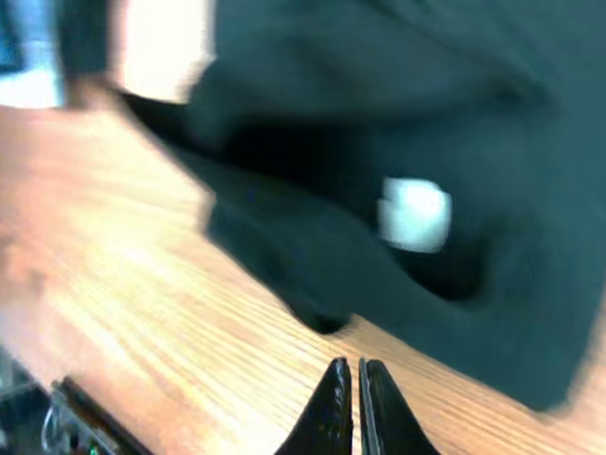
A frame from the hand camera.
Should the hand be moved left or right to match up with the black fabric @ (486,96)?
right

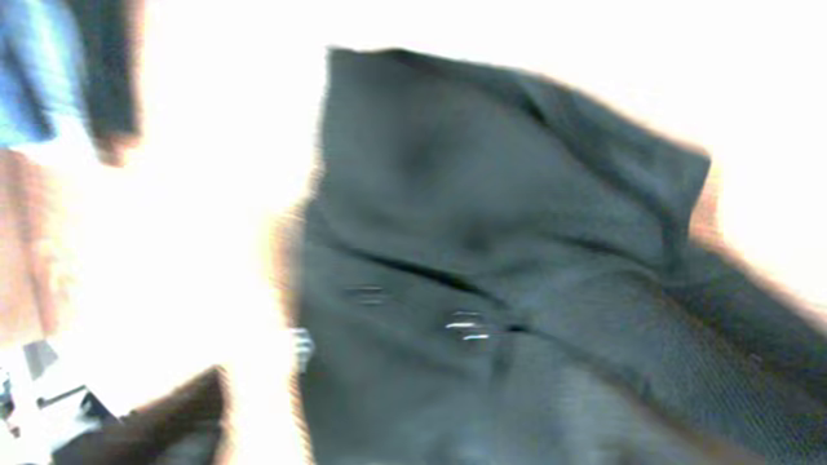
Should the hand be moved left or right to match up with the garment @ (540,336)?
right

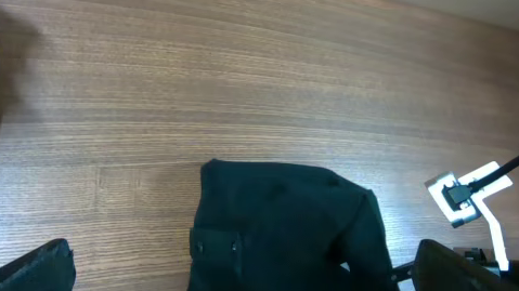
Should the hand be moved left or right to match up with the dark fabric @ (287,220)?
right

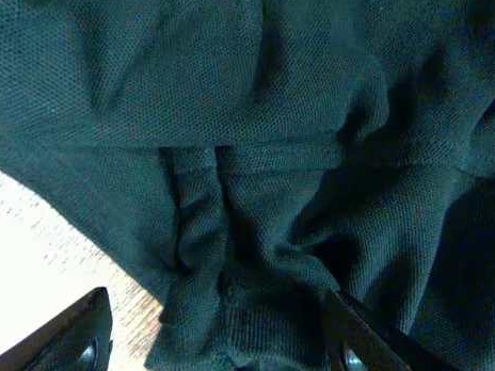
Should the hand be moved left or right to match up with the garment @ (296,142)?
right

